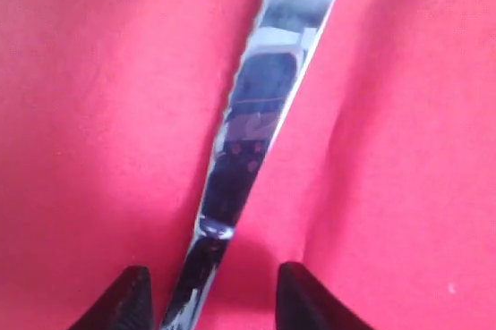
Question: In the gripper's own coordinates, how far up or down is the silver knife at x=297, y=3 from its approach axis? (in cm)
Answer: up: 7.5 cm

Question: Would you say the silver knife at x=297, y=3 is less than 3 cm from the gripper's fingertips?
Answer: no

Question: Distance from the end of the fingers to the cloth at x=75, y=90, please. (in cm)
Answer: approx. 6.6 cm

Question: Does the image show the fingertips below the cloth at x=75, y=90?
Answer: yes

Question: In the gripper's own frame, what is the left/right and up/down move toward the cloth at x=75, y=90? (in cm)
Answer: left: 3.6 cm, up: 5.4 cm

